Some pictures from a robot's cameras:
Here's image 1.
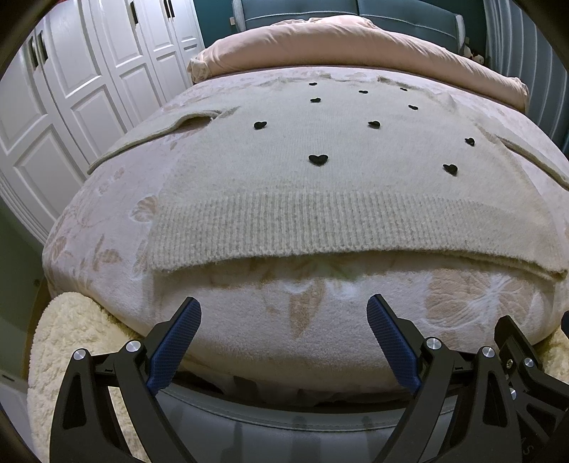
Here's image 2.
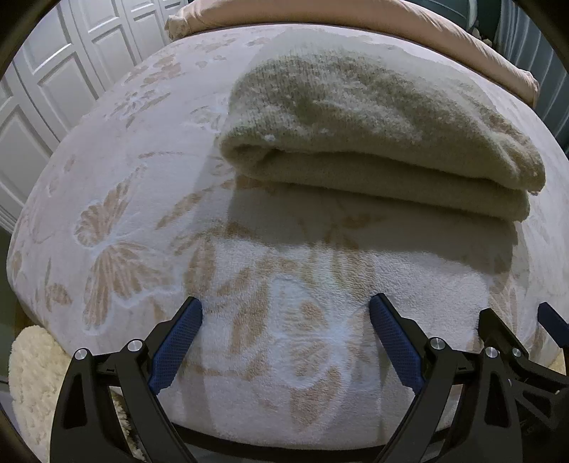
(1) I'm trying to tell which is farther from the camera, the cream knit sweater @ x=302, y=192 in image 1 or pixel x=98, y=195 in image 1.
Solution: Pixel x=98, y=195 in image 1, I'd say.
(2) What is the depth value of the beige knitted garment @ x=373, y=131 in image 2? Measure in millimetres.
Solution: The camera is 91 mm from the beige knitted garment @ x=373, y=131 in image 2.
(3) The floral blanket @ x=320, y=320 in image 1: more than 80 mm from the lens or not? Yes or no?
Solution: Yes.
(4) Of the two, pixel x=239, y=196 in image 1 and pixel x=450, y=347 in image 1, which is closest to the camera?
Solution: That would be pixel x=450, y=347 in image 1.
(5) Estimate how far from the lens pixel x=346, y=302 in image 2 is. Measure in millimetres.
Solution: Estimated at 99 mm.
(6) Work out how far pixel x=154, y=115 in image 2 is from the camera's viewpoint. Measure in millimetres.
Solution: 185 mm or so.
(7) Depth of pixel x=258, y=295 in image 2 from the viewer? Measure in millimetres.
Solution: The depth is 101 mm.
